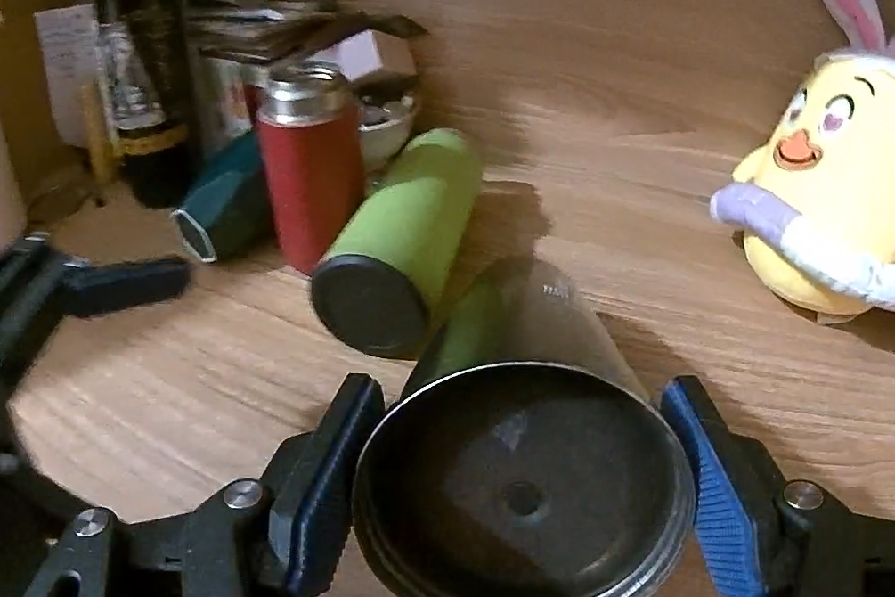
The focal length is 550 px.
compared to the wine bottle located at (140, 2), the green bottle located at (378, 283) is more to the right in this shot.
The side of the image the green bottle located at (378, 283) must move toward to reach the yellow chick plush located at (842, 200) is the right.
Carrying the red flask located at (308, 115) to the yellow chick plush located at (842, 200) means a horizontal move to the right in the frame.
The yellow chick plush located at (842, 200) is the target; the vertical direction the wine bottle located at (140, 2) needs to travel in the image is down.
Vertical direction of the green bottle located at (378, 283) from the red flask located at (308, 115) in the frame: down
